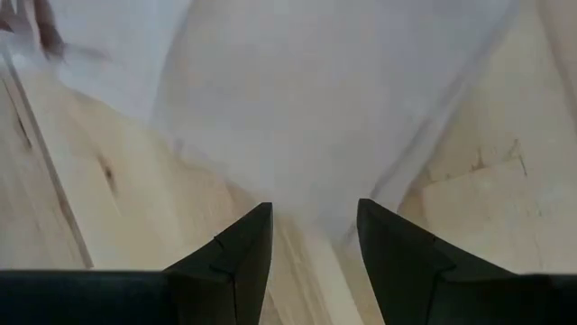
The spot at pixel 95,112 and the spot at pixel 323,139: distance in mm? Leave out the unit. 158
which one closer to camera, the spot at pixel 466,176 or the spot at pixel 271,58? spot at pixel 466,176
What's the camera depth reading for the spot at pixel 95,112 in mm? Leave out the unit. 194
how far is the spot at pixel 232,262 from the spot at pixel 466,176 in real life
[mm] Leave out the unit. 106
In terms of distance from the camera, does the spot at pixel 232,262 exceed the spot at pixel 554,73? Nope
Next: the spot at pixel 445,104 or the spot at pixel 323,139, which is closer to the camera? spot at pixel 445,104
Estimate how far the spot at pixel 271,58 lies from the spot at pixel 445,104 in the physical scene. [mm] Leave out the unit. 83
